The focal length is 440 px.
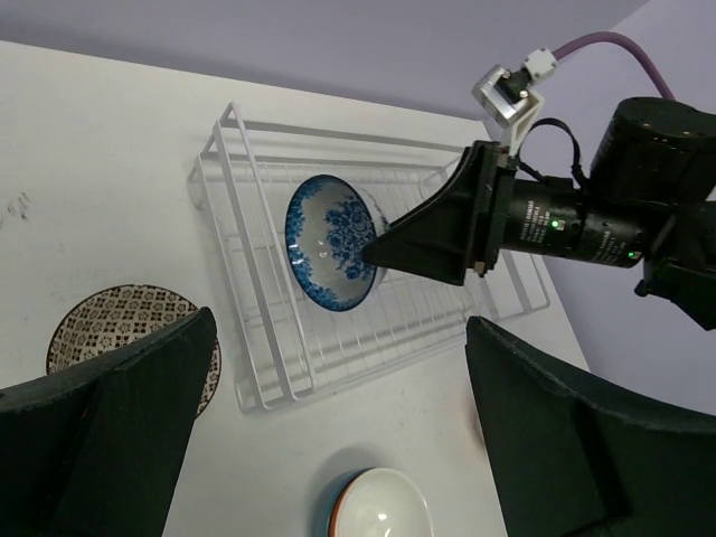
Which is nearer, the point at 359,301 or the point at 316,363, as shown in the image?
the point at 359,301

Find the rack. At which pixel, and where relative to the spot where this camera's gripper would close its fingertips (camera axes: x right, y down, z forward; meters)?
(245, 336), offset (-0.108, 0.049, 0.301)

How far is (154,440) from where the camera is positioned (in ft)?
0.350

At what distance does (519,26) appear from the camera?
694 millimetres

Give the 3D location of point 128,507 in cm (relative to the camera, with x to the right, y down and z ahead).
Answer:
(-5.0, 5.2, 9.5)

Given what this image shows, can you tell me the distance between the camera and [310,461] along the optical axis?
0.450m

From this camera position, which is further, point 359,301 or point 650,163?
point 359,301

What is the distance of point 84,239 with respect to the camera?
39.3 centimetres

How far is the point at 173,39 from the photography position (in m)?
0.495

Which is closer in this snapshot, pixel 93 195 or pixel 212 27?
pixel 93 195

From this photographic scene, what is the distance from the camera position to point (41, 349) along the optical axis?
1.133ft

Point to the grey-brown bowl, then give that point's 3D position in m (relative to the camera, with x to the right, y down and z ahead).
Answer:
(123, 330), at (-0.191, 0.049, 0.357)

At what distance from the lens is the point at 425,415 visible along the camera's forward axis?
567mm

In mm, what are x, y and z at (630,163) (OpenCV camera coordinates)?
(173, -68, 274)

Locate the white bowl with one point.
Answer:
[380,509]

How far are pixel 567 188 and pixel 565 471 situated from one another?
11.62 inches

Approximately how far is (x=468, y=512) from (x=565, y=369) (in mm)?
548

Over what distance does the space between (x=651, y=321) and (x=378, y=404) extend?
0.603 m

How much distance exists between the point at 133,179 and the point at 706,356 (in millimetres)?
931

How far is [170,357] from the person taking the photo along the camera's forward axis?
0.115m
